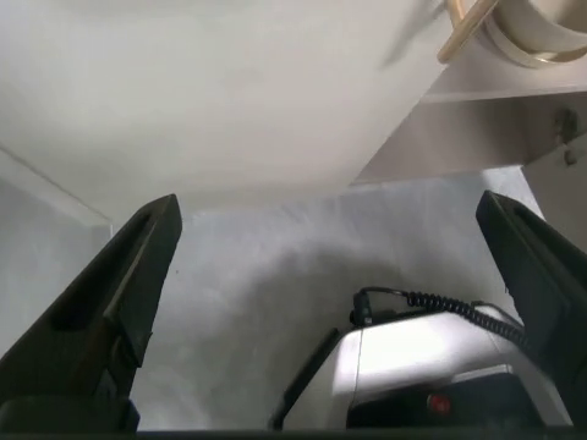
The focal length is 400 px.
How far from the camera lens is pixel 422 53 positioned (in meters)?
0.290

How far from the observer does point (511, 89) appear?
458 millimetres

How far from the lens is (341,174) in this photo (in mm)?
574

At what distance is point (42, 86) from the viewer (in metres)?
0.246

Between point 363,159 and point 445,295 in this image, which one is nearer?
point 363,159

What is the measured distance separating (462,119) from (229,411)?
71.0 centimetres

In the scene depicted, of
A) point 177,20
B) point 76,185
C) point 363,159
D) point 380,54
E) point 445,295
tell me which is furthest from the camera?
point 445,295

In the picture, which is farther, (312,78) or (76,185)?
(76,185)

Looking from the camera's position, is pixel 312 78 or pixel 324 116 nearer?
pixel 312 78

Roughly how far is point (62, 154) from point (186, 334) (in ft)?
1.582

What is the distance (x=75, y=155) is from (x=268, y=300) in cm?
49.6

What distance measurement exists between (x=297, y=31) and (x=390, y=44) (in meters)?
0.071

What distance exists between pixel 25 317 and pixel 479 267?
0.807 meters

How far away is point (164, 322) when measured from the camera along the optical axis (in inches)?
29.31

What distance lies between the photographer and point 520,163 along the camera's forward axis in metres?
0.769

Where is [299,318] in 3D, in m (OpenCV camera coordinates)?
(0.010, 0.193, 0.782)

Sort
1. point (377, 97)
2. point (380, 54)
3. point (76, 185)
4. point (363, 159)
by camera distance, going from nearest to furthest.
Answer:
point (380, 54), point (377, 97), point (76, 185), point (363, 159)

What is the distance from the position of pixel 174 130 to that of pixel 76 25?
0.449 ft

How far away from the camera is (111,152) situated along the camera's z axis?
1.182 feet

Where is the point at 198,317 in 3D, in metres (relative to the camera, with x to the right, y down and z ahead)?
(-0.180, 0.183, 0.755)

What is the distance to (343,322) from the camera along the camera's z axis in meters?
0.791

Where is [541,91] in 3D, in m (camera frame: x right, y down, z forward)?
(0.293, -0.153, 0.467)

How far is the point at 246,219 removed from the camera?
0.804 m
